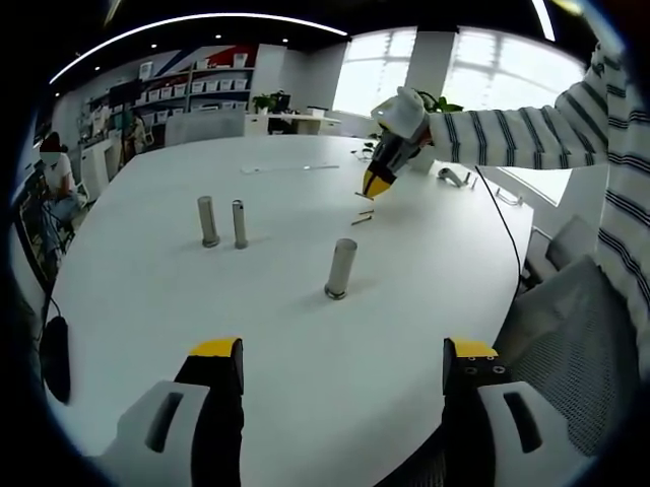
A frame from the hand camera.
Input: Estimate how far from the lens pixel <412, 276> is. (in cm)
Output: Approximately 27.8 cm
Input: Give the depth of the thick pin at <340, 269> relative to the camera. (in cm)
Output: Approximately 20.5 cm
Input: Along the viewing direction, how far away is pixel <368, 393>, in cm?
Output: Approximately 14.6 cm
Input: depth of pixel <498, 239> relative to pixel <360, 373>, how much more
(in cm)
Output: Approximately 29.8 cm
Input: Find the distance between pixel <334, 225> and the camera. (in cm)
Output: Approximately 34.2 cm
